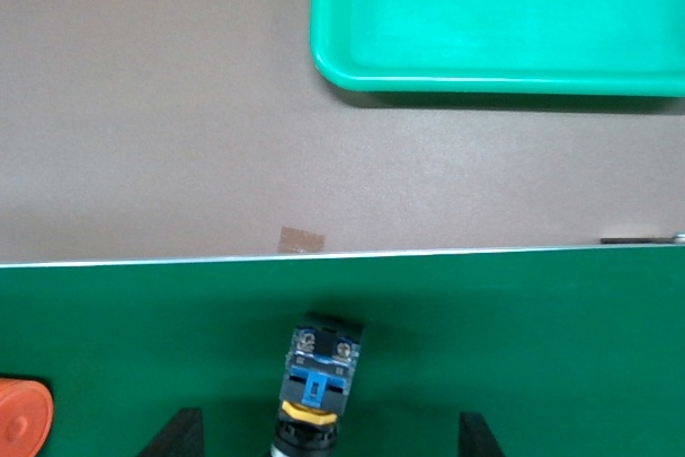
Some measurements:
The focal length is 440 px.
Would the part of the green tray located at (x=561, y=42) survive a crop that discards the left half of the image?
Yes.
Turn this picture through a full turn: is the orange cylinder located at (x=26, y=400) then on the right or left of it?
Left.
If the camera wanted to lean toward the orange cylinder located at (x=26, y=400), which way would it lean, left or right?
Left.
